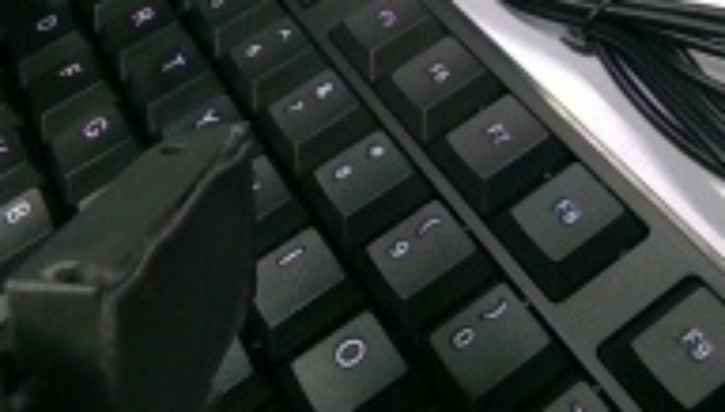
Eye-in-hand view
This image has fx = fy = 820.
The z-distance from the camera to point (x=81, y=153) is 16 centimetres.
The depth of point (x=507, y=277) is 13 centimetres.
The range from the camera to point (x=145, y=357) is 7 centimetres.
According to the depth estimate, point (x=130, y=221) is 7 centimetres from the camera.
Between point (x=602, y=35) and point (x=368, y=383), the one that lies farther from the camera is point (x=602, y=35).
